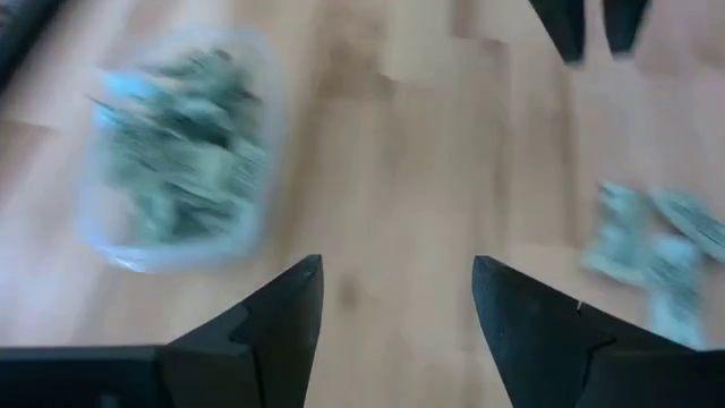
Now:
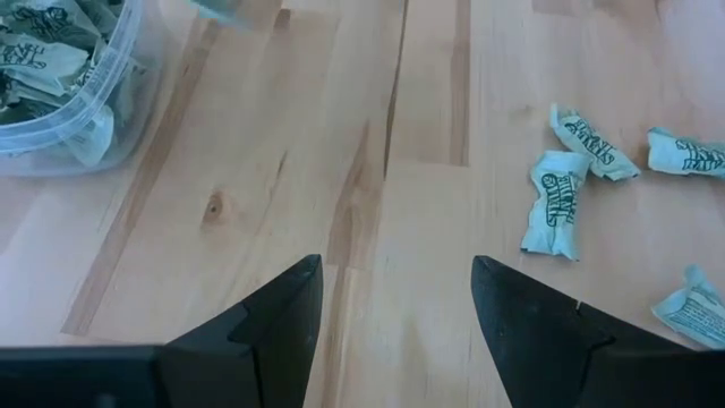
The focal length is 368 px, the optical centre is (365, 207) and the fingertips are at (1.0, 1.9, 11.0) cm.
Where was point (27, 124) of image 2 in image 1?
[206, 239]
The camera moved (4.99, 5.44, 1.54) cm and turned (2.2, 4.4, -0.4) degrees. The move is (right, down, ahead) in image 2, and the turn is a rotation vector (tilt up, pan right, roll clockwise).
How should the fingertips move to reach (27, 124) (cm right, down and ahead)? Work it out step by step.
In image 1: (206, 239)
Lens distortion: small
With the camera's turn undone = (206, 239) rotated by (-2.2, -4.4, 0.4) degrees = (170, 254)
Parallax in x = 170 − 27 = 143 px
Pixels from centre = 170 − 365 = -195 px
Depth = (focal length × move right − pixels from centre × move ahead) ÷ parallax = (368 × 4.99 − (-195) × 1.54) ÷ 143 = (1836.32 − (-300.3)) ÷ 143 = 2136.62 ÷ 143 = 14.9 cm
Right of the camera ≈ -13.9 cm
Down from the camera ≈ -3.5 cm
From the fingertips = (right, down, depth) − fingertips = (-13.9, -3.5, 14.9) − (1.0, 1.9, 11.0) = (-14.9, -5.4, 3.9) cm
Between the fingers? no
